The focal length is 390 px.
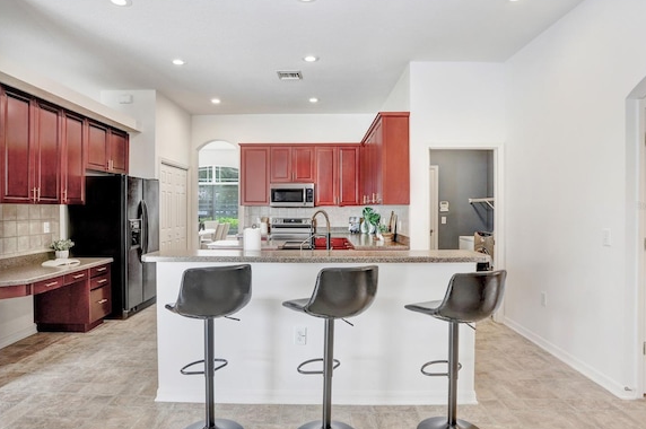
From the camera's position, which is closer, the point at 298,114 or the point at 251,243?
the point at 251,243

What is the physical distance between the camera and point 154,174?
5.25 m

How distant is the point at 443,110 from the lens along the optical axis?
4233 millimetres

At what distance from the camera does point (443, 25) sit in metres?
3.36

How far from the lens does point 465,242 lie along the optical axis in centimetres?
585

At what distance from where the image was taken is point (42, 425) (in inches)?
91.4

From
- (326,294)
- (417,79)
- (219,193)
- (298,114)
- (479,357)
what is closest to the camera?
(326,294)

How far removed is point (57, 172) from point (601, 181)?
4866mm

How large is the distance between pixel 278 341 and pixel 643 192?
2.72 meters

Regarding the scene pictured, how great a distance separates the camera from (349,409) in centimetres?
255

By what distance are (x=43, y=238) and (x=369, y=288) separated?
382 cm

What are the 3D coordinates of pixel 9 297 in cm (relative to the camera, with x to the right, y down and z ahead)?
(-253, 67, 308)

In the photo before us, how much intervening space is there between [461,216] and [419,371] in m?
4.39

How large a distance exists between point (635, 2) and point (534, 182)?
163 cm

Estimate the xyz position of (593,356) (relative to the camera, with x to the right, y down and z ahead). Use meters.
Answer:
(2.06, 1.08, 3.01)

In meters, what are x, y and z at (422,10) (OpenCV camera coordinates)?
(0.81, -1.65, 3.10)

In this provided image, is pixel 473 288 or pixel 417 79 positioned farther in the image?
pixel 417 79

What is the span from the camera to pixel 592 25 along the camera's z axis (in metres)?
2.95

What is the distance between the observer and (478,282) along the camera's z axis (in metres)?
2.05

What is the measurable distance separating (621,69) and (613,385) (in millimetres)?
2208

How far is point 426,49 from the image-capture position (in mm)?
3870

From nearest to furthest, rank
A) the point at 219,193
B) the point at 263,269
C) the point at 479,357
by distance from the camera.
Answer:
the point at 263,269, the point at 479,357, the point at 219,193

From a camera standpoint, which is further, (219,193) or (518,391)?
(219,193)
